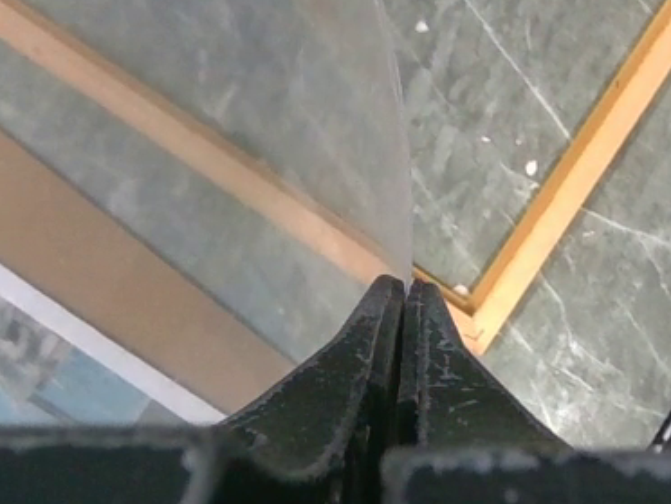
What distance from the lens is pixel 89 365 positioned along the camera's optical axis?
42.7 centimetres

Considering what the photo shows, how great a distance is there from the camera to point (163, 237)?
425 millimetres

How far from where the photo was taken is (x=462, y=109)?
40.8 centimetres

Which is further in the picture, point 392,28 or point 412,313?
point 392,28

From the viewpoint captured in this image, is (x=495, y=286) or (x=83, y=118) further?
(x=83, y=118)

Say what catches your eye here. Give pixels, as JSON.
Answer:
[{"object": "clear sheet", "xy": [240, 35]}]

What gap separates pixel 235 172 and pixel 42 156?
101mm

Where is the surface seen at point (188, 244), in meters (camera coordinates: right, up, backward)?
(-0.076, 0.004, -0.424)

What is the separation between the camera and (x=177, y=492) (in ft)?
0.113

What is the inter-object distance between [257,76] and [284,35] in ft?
0.086

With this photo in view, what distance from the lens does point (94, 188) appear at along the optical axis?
427 mm

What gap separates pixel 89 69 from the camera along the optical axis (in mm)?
423

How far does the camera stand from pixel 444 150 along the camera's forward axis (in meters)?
0.410

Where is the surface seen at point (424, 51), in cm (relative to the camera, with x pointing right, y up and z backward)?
(4.8, 10.7, -40.8)

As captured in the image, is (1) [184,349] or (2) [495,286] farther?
(1) [184,349]

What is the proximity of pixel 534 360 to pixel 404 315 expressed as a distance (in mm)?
307

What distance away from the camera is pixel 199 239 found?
0.424 meters

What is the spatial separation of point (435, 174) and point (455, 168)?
0.011 metres
